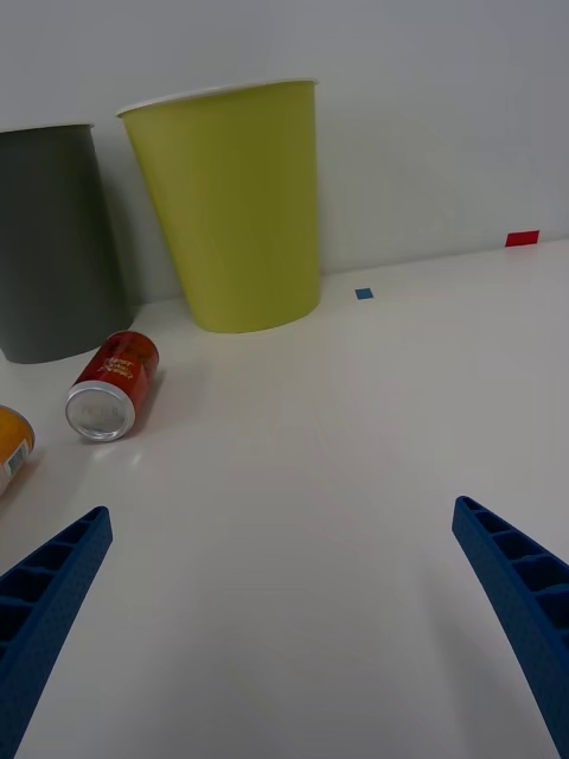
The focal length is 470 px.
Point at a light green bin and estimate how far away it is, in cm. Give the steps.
Pixel: (232, 203)
Opposite edges: (216, 89), (245, 332)
Apparent size = √((245 − 216)² + (332 − 89)²) = 245 px
Real size ≈ 22.9 cm
Distance from the camera = focal length × real size / apparent size = 470 × 22.9 / 245 = 43.9 cm
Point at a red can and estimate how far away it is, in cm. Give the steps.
Pixel: (112, 387)
Opposite edges: (80, 372), (146, 400)
Apparent size = √((146 − 80)² + (400 − 372)²) = 72 px
Real size ≈ 5.3 cm
Distance from the camera = focal length × real size / apparent size = 470 × 5.3 / 72 = 34.6 cm
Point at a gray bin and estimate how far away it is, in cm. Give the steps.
Pixel: (49, 238)
Opposite edges: (68, 126), (68, 356)
Apparent size = 356 − 126 = 230 px
Real size ≈ 23.7 cm
Distance from the camera = focal length × real size / apparent size = 470 × 23.7 / 230 = 48.4 cm
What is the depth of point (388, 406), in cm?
34.4
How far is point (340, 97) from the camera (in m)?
0.552
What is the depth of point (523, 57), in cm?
54.0
